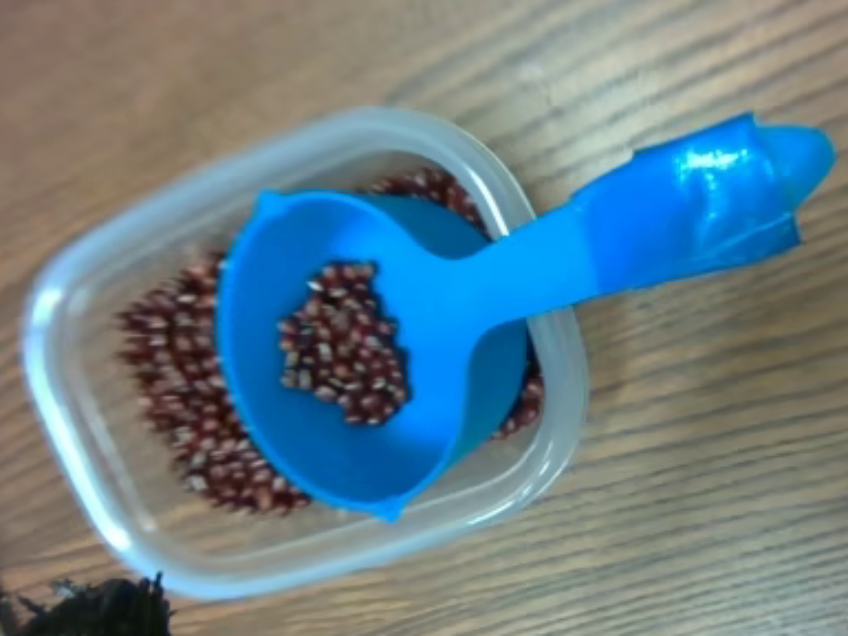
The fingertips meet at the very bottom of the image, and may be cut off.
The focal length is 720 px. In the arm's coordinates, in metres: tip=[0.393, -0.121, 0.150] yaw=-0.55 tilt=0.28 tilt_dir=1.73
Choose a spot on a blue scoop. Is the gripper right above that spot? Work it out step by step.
Blue scoop: pixel (686, 214)
Going straight down, the gripper lands at: (588, 418)
Offset right in the image ≈ 0.021 m
Offset up in the image ≈ 0.052 m
Image right, in the arm's axes = (cos(yaw), sin(yaw)) = (cos(-0.55), sin(-0.55)) = (0.853, -0.523)
Image up, in the arm's axes = (-sin(yaw), cos(yaw)) = (0.523, 0.853)
Move = offset right × image right + offset up × image up = 0.021 × (0.853, -0.523) + 0.052 × (0.523, 0.853) = (0.045, 0.033) m
New position = tip + move = (0.393, -0.121) + (0.045, 0.033) = (0.438, -0.088) m
Length of the move = √(0.045² + 0.033²) = 0.056 m
Lined up (within 0.02 m)? 0.056 ≥ 0.02, so no
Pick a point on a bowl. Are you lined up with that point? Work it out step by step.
Bowl: pixel (225, 555)
Going straight down, the gripper lands at: (588, 418)
Offset right in the image ≈ -0.115 m
Offset up in the image ≈ -0.056 m
Image right, in the arm's axes = (cos(yaw), sin(yaw)) = (cos(-0.55), sin(-0.55)) = (0.853, -0.523)
Image up, in the arm's axes = (-sin(yaw), cos(yaw)) = (0.523, 0.853)
Move = offset right × image right + offset up × image up = -0.115 × (0.853, -0.523) + (-0.056) × (0.523, 0.853) = (-0.127, 0.012) m
New position = tip + move = (0.393, -0.121) + (-0.127, 0.012) = (0.266, -0.109) m
Length of the move = √((-0.127)² + 0.012²) = 0.128 m
Lined up (within 0.02 m)? 0.128 ≥ 0.02, so no
